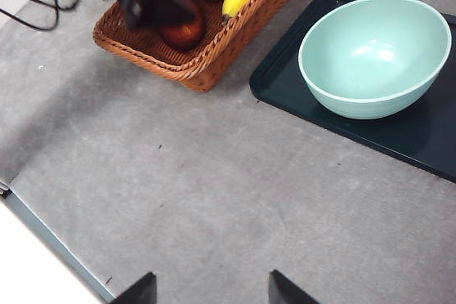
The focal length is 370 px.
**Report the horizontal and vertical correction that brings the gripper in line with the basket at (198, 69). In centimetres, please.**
1.3 left, then 5.6 up

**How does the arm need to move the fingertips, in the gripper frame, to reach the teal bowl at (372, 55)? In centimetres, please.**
16.0 right, then 6.9 up, then 29.0 forward

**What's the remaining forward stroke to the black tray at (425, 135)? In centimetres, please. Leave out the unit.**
21.7

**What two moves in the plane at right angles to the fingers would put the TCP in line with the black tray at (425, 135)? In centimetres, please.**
18.7 right, then 0.4 up

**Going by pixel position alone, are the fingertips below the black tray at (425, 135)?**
yes

